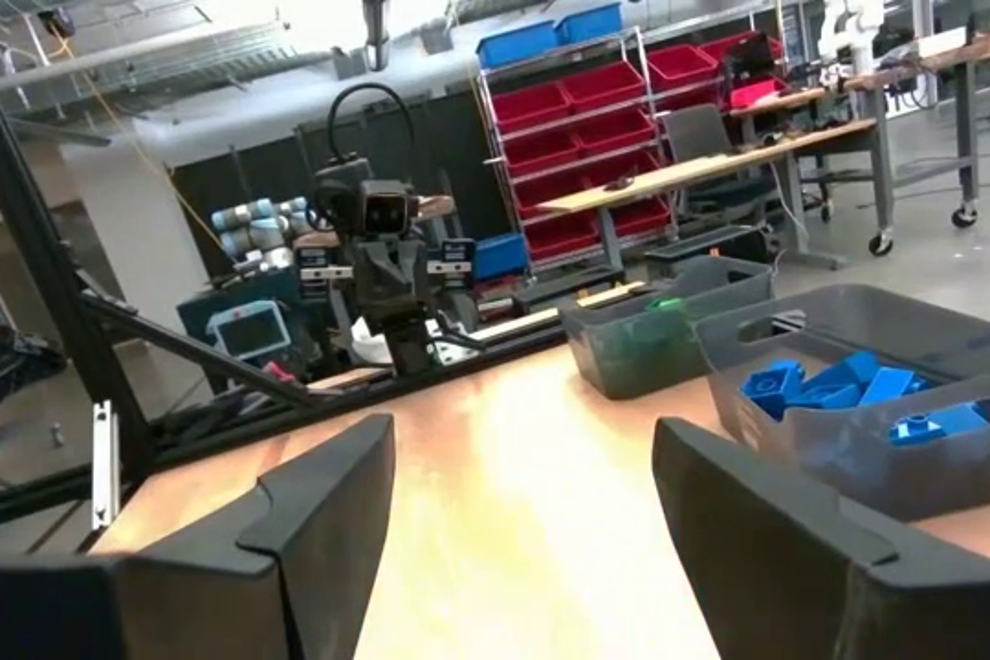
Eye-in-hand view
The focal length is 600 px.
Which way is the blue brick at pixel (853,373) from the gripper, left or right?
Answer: The answer is right.
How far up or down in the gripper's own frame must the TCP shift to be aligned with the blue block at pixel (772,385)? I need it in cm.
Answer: You'd move 14.0 centimetres down.
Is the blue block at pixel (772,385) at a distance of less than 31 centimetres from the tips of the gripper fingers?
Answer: no
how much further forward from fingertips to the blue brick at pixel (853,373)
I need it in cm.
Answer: 27.1 centimetres.
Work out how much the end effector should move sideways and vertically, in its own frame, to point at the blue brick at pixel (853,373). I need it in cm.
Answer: Move 24.3 centimetres right and 11.1 centimetres down.
